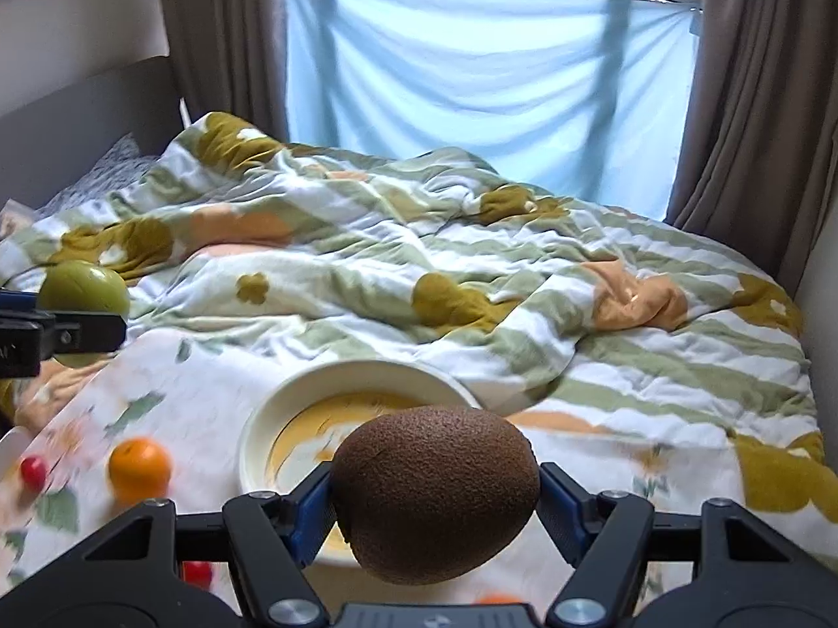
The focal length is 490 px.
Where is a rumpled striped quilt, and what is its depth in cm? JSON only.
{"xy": [429, 269], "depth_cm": 85.8}
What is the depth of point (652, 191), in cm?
136.8
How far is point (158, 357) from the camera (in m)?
0.47
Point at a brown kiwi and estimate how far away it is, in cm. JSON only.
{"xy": [436, 493], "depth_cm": 11.1}
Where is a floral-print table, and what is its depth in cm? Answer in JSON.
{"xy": [181, 405], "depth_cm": 42.7}
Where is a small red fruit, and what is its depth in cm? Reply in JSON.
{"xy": [34, 471], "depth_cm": 32.7}
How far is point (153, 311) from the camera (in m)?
0.85
